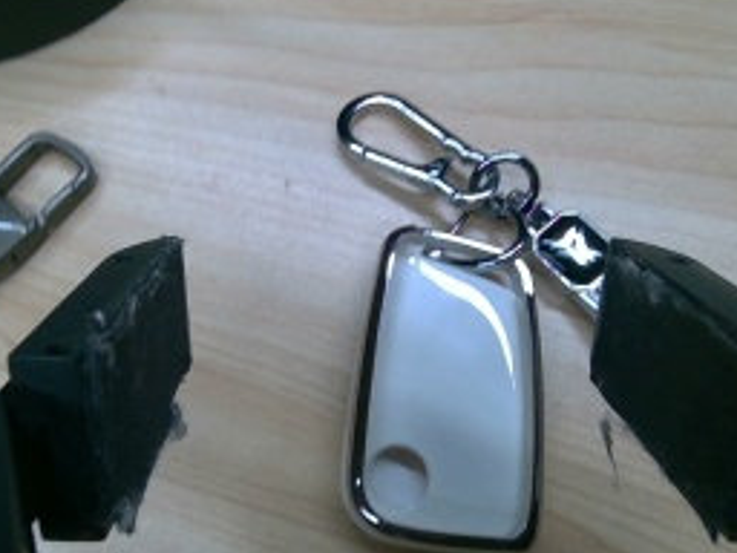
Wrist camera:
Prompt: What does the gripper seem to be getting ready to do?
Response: It seems to be lining up to pick up the key fob lying between its jaws.

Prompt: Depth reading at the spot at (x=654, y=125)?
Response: 17.1 cm

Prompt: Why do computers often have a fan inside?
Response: A fan moves air through the computer to carry heat away from parts like the processor.

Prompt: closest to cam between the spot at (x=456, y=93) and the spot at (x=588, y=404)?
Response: The spot at (x=588, y=404)

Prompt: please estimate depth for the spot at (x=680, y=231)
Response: 16.1 cm

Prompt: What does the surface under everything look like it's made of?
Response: It looks like light-coloured wood or a wood-grain laminate.

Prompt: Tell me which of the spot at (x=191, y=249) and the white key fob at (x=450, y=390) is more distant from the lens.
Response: The spot at (x=191, y=249)

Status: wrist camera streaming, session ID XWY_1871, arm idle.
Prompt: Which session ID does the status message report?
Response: The session ID is XWY_1871.

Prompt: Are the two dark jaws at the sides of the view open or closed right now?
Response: Open

